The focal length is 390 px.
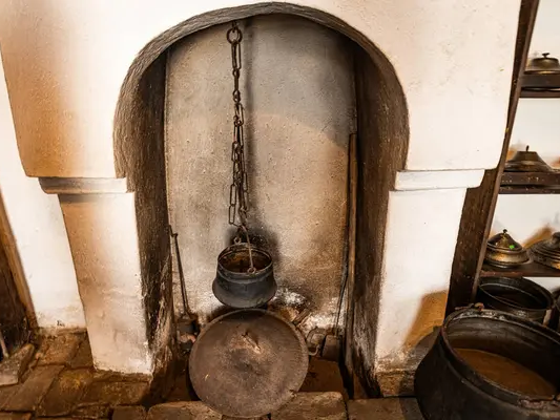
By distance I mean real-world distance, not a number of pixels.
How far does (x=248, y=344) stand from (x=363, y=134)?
1.26 metres

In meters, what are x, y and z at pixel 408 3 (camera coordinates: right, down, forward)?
(0.42, -0.67, 1.27)

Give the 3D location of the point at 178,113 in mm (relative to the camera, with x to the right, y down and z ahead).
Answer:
(-562, -530, 2123)

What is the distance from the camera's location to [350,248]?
7.40 ft

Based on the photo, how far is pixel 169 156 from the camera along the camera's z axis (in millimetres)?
2194

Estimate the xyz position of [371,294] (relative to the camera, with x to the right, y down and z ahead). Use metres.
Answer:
(0.46, 0.42, 1.95)

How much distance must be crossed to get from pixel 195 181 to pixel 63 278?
38.6 inches

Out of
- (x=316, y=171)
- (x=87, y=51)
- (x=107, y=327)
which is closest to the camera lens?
(x=87, y=51)

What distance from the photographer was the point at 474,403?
1.38m

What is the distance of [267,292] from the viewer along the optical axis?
1.94 m

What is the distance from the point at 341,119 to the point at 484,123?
83 cm

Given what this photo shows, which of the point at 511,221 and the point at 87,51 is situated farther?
the point at 511,221

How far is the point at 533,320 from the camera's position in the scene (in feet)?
6.01

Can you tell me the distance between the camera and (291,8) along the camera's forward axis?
52.9 inches

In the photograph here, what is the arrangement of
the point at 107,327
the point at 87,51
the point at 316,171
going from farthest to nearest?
the point at 316,171 > the point at 107,327 > the point at 87,51

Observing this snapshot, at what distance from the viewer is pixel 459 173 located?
1.55 metres

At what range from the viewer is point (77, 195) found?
62.9 inches

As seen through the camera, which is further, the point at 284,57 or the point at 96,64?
the point at 284,57

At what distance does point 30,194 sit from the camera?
2.06 meters

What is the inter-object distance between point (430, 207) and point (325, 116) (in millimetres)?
791

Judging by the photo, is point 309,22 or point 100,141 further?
point 309,22

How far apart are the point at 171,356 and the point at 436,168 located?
1.81 meters

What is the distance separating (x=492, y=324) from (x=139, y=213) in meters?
1.64
